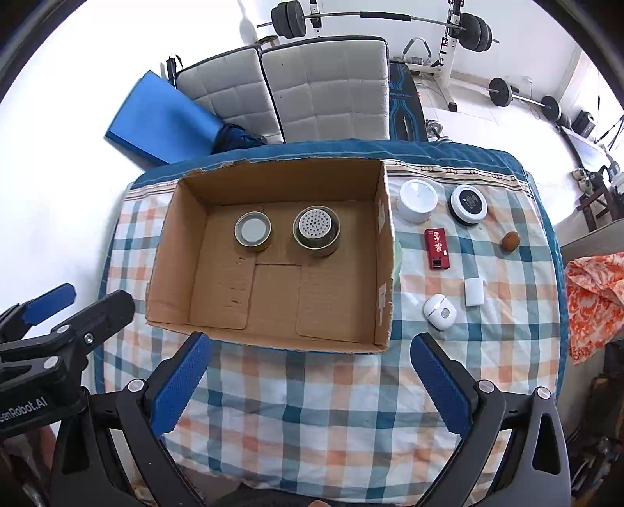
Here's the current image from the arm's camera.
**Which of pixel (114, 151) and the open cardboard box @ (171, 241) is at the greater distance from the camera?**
pixel (114, 151)

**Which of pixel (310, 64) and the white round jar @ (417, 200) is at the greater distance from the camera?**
pixel (310, 64)

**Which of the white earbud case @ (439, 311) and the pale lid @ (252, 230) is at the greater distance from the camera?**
pale lid

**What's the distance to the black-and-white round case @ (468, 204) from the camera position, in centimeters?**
33.1

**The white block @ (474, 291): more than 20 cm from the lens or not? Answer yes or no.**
yes

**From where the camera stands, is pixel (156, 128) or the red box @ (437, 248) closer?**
red box @ (437, 248)

